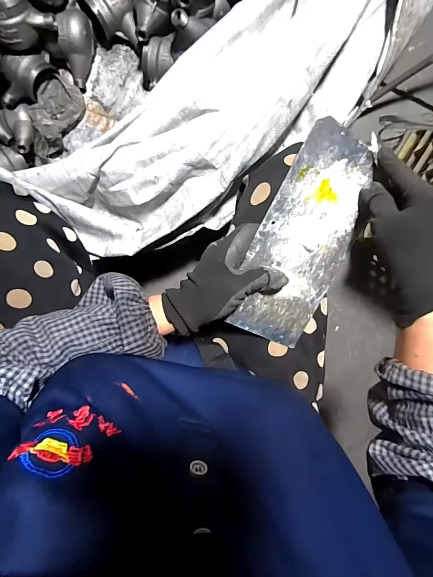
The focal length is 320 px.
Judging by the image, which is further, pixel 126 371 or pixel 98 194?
pixel 98 194

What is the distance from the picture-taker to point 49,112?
25.56 inches

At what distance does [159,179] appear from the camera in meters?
0.516

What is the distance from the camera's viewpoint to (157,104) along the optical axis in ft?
1.604

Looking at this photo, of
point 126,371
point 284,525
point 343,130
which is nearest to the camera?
point 284,525

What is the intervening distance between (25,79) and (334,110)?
0.591 m

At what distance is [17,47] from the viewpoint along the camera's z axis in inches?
22.53

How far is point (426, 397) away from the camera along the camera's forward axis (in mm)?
289

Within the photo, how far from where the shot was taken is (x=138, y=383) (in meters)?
0.253

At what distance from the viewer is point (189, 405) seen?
25.5 centimetres

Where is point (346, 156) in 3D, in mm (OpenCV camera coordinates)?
(139, -141, 345)

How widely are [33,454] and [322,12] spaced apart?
59.2cm

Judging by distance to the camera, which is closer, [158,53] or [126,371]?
[126,371]

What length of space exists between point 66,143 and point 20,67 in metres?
0.145

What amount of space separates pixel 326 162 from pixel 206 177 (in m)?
0.216

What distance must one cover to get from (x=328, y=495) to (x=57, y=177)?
54.7 centimetres

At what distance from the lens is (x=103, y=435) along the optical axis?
0.655 feet

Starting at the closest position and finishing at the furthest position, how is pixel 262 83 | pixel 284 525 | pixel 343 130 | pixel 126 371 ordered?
pixel 284 525
pixel 126 371
pixel 343 130
pixel 262 83

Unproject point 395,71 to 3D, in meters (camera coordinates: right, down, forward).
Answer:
(0.401, -0.485, 0.719)

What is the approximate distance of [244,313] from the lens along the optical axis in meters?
0.365

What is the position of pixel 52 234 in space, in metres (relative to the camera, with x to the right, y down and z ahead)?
(-0.239, -0.079, 0.462)

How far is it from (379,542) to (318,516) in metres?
0.038

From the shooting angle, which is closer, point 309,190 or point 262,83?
point 309,190
